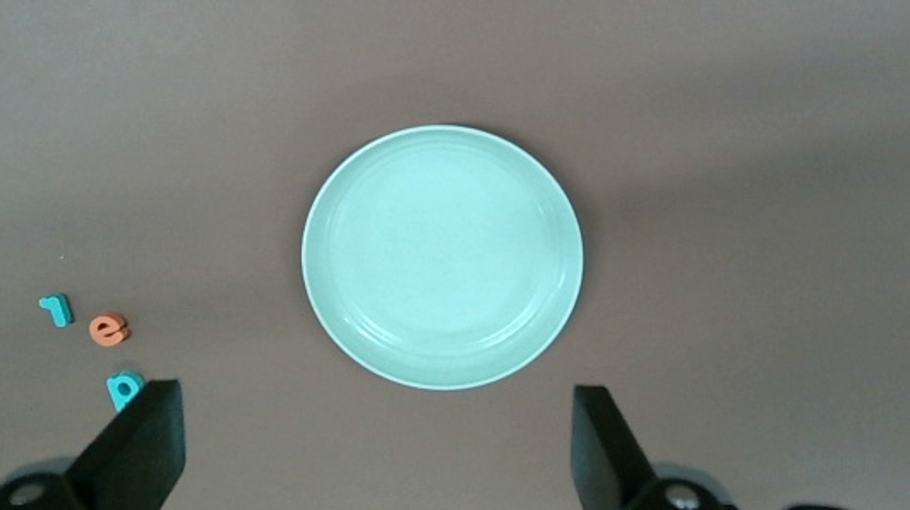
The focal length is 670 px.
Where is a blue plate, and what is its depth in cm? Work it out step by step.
Position in the image: (444, 245)
Endpoints: (302, 258), (581, 258)
Size in pixels = 581 − 302 = 279 px
Physical size ≈ 19.7 cm
Distance from the camera = focal length × physical size ÷ size in pixels = 670 × 19.7 ÷ 279 = 47.3 cm
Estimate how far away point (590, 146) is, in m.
0.465
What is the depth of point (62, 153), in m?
0.487
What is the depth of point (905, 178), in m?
0.457
